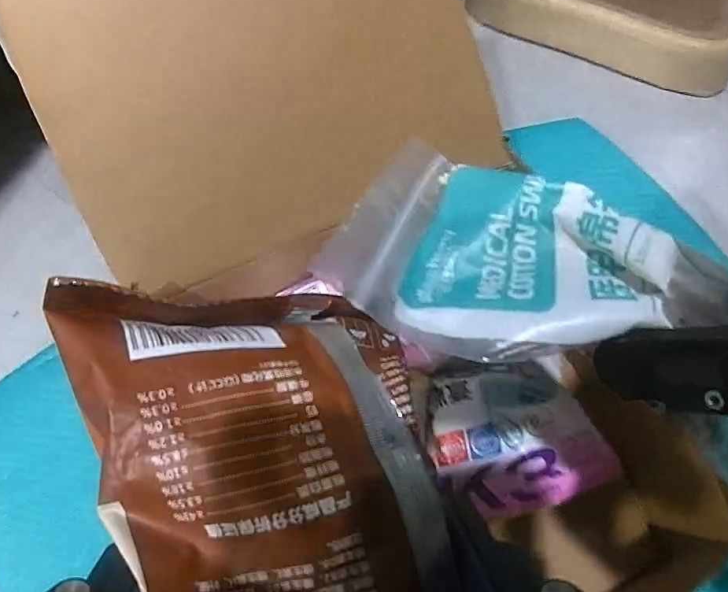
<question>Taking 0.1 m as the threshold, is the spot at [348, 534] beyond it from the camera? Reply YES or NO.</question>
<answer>NO</answer>
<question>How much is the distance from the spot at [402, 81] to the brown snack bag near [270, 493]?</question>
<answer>0.213 m</answer>
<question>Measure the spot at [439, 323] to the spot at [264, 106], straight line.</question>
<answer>0.149 m</answer>
